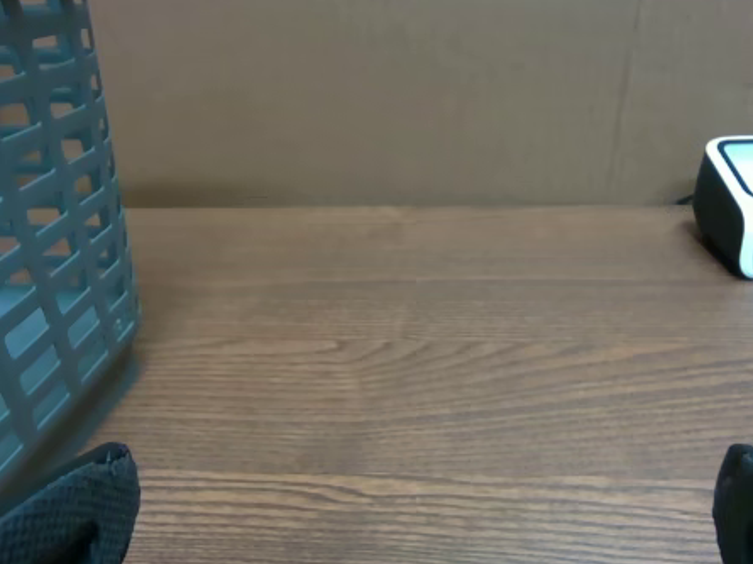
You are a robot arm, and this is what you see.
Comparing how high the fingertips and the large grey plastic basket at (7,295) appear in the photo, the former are lower.
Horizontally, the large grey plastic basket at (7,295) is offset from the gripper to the left.
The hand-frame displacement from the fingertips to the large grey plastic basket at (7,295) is 190 mm to the left, 45 mm down and 152 mm forward.
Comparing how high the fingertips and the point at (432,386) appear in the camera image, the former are lower.
